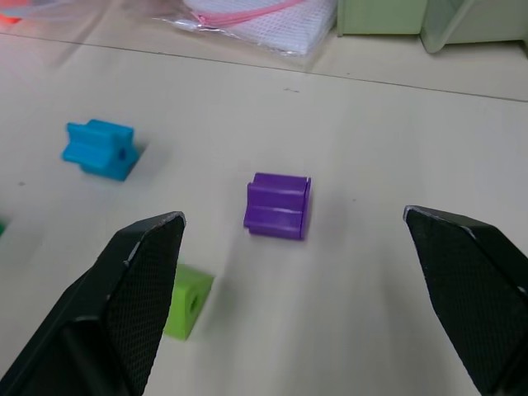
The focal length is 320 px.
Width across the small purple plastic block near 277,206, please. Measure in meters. 0.031 m
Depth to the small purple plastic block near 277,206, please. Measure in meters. 0.162 m
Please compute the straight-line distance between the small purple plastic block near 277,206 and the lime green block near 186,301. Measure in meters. 0.061 m
